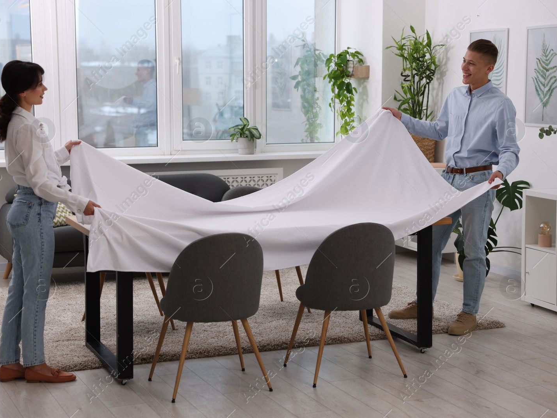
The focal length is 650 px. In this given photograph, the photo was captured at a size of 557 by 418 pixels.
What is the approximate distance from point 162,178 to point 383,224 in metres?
2.75

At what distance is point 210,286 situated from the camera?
9.14 feet

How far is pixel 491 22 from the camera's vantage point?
17.1ft

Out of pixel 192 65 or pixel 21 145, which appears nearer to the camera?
pixel 21 145

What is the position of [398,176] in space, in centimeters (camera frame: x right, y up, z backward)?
(69, 18, -373)

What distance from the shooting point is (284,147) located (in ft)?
21.6

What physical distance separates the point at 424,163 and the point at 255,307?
1.42 metres

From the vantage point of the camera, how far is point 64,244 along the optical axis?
491cm

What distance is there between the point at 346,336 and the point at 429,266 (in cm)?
66

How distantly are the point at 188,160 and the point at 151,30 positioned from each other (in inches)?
48.8

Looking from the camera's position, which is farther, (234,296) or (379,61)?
(379,61)

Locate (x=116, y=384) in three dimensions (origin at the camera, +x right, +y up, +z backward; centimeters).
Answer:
(-76, -82, -304)

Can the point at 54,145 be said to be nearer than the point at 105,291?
No

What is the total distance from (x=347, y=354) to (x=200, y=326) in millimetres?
935

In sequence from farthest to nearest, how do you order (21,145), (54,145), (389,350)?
(54,145), (389,350), (21,145)

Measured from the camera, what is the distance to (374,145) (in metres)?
3.76

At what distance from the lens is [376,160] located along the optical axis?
3.75m

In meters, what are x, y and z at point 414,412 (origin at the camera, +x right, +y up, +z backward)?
(0.58, -0.87, -2.76)

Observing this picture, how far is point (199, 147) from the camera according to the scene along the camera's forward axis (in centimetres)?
621

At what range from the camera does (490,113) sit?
3712 mm

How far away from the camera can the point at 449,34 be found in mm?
5685

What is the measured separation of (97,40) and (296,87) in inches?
78.1

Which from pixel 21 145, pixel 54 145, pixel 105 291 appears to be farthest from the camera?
pixel 54 145
